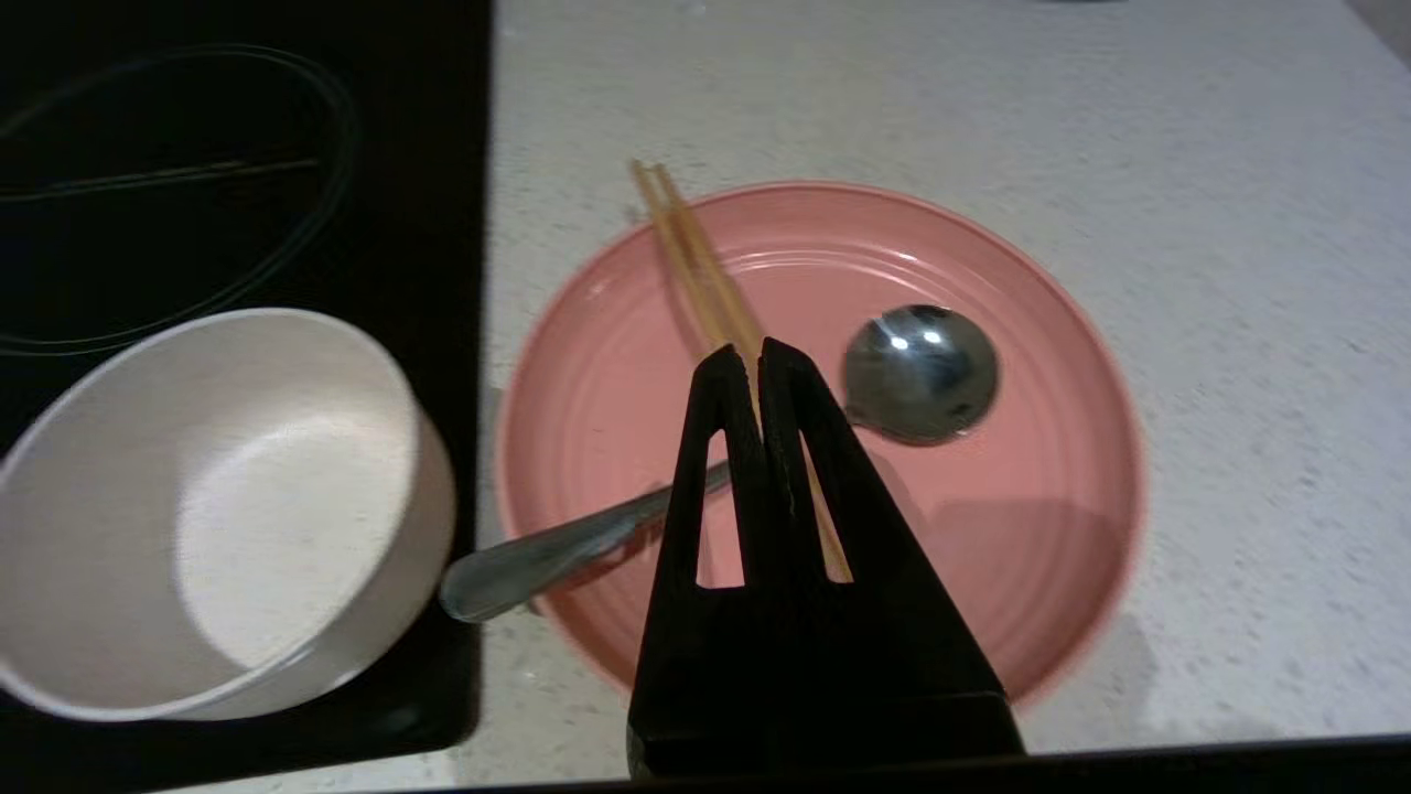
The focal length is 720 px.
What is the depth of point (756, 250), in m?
0.28
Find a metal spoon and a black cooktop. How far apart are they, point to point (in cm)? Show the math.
Metal spoon: at (921, 374), depth ≈ 24.3 cm
Black cooktop: at (221, 167), depth ≈ 34.1 cm
Offset across the image ≈ 32.0 cm
Depth offset = 34.1 - 24.3 = 9.8 cm
Straight-line distance = √(offset across the image² + depth offset²) = √(32.0² + 9.8²) = 33.5 cm
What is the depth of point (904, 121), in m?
0.33
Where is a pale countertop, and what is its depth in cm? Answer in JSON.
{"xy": [1156, 167], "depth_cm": 31.2}
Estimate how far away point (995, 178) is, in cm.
31.3
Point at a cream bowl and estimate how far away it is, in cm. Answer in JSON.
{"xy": [221, 497], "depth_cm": 24.5}
